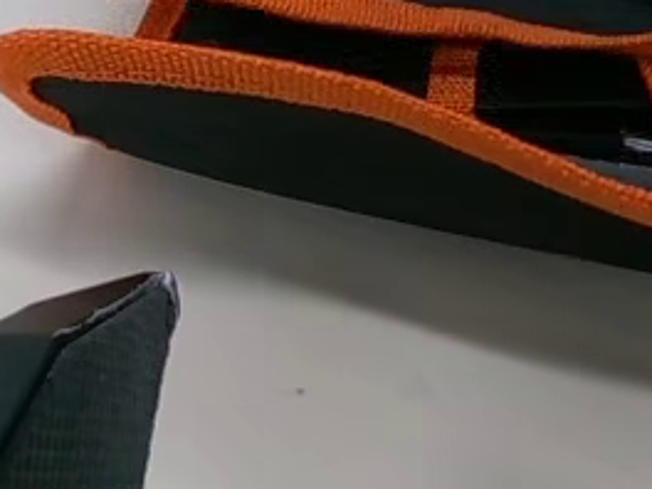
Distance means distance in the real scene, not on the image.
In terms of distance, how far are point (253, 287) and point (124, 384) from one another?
8.9 centimetres

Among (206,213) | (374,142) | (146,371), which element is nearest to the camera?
(146,371)

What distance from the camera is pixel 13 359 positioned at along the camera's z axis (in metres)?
0.08

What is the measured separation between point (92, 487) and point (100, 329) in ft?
0.04

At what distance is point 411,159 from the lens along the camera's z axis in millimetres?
154

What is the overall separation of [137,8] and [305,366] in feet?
0.35

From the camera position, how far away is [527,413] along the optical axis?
15.8cm

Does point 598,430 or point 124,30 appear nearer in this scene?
point 598,430

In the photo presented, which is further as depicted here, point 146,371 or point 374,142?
point 374,142

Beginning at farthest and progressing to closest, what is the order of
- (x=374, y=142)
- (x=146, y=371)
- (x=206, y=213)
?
(x=206, y=213), (x=374, y=142), (x=146, y=371)

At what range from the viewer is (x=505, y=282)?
175 millimetres

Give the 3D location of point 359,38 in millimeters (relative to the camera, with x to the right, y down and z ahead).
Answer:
(7, -43, 203)

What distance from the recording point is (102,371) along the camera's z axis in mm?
84

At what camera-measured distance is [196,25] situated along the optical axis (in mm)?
209

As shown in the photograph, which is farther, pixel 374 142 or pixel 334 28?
pixel 334 28

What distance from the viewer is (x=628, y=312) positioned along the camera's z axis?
0.17 m

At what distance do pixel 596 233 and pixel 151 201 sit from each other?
8.6 centimetres

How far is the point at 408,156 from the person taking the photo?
0.503 feet

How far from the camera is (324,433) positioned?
15.9cm

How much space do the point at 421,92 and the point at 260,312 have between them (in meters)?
0.06

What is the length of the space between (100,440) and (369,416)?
0.08m

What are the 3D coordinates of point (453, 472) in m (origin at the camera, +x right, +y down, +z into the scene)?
(0.020, 0.036, 0.152)

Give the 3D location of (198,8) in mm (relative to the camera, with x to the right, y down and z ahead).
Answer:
(-27, -51, 211)
